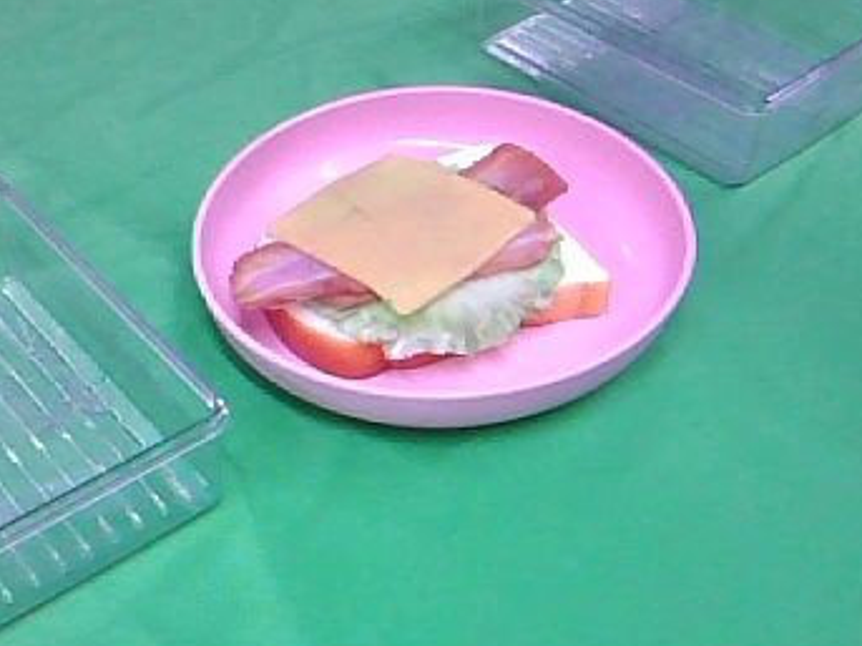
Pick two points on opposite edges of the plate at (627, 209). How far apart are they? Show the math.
Actual span ≈ 20.6 cm
Edge pixels: (194, 256), (694, 256)
Span in the image = 694 - 194 = 500 px
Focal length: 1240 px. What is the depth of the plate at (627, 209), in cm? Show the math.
Distance = focal length × actual span / span in the image = 1240 × 20.6 / 500 = 51.1 cm
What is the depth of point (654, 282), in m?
0.517
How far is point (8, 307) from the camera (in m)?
0.551
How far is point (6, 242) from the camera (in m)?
0.545
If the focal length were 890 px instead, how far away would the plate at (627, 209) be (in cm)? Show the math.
Distance = focal length × actual span / span in the image = 890 × 20.6 / 500 = 36.7 cm
